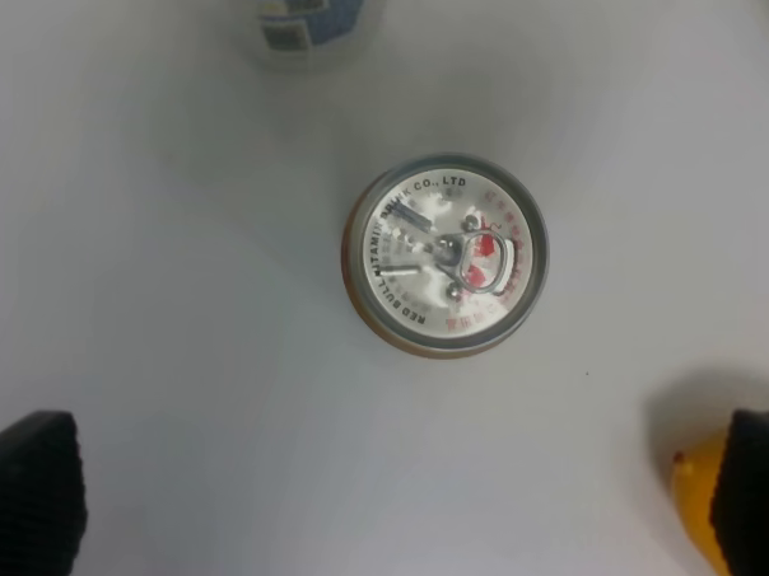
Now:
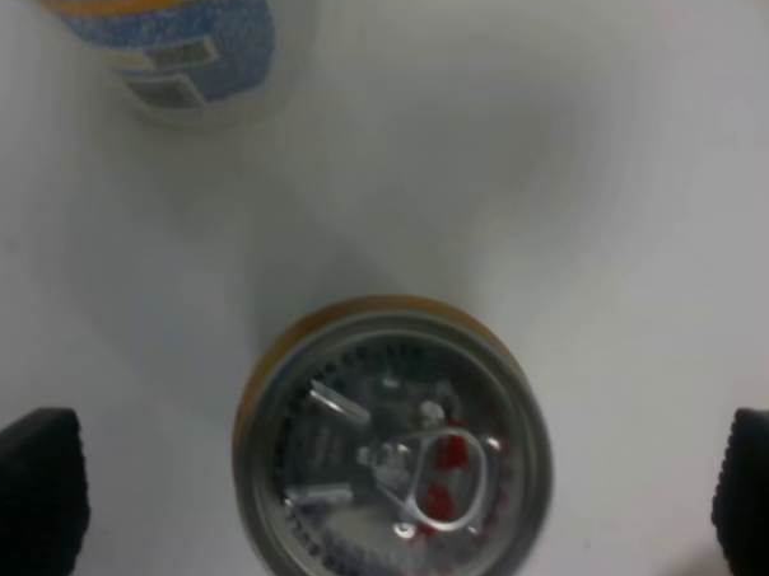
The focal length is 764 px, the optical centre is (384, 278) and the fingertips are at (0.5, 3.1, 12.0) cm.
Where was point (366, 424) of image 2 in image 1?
[429, 228]
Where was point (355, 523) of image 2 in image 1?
[422, 288]
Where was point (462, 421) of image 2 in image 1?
[491, 226]
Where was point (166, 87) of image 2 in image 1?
[288, 30]
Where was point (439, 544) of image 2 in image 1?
[476, 301]
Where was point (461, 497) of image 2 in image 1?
[490, 273]
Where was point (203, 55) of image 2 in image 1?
[319, 3]
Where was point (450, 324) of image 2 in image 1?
[483, 163]
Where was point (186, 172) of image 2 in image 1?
[291, 102]
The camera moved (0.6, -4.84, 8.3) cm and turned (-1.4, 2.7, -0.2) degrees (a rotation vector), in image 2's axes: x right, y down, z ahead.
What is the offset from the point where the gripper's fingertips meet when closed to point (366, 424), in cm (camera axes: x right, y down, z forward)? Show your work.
Same point in image 1: (429, 228)
Lens distortion: small
Without the rotation = (429, 228) rotated by (1.4, -2.7, 0.2) degrees = (393, 209)
Disparity in y = 209 - 424 = -215 px
Pixels from centre = 209 - 278 = -69 px
Depth = (focal length · move down - pixels from centre · move ahead) / disparity = (764 · (-4.84) - (-69) · 8.3) / (-215) = (-3697.76 - (-572.7)) / (-215) = -3125.06 / (-215) = 14.5 cm
Right of the camera = (x - centre x) · depth / focal length = (366 - 384) · 14.5 / 764 = -0.3 cm
Down from the camera = (y - centre y) · depth / focal length = (424 - 278) · 14.5 / 764 = 2.8 cm
From the fingertips = (right, down, depth) - fingertips = (-0.3, 2.8, 14.5) - (0.5, 3.1, 12.0) = (-0.8, -0.3, 2.5) cm
Between the fingers? no
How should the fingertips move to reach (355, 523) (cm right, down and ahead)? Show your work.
Same point in image 1: (422, 288)
Lens distortion: small
Without the rotation = (422, 288) rotated by (1.4, -2.7, 0.2) degrees = (386, 269)
Disparity in y = 269 - 523 = -254 px
Pixels from centre = 269 - 278 = -9 px
Depth = (focal length · move down - pixels from centre · move ahead) / disparity = (764 · (-4.84) - (-9) · 8.3) / (-254) = (-3697.76 - (-74.7)) / (-254) = -3623.06 / (-254) = 14.3 cm
Right of the camera = (x - centre x) · depth / focal length = (355 - 384) · 14.3 / 764 = -0.5 cm
Down from the camera = (y - centre y) · depth / focal length = (523 - 278) · 14.3 / 764 = 4.6 cm
From the fingertips = (right, down, depth) - fingertips = (-0.5, 4.6, 14.3) - (0.5, 3.1, 12.0) = (-1.0, 1.5, 2.3) cm
Between the fingers? no
